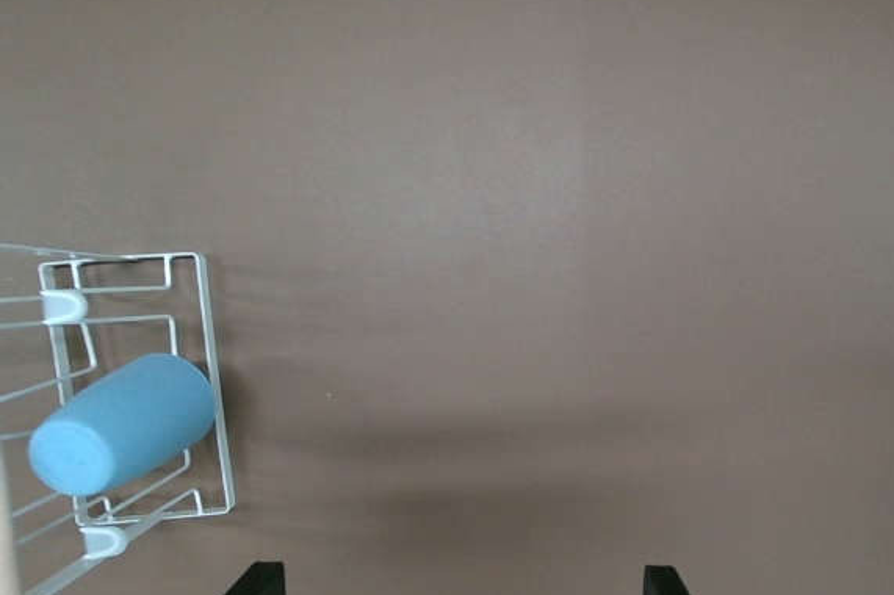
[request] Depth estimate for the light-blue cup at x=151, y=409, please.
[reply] 41.1 cm
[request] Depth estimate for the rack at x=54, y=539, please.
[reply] 53.6 cm
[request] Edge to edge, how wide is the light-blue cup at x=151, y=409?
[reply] 6.8 cm
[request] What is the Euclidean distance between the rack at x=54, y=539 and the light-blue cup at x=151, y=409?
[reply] 24.1 cm
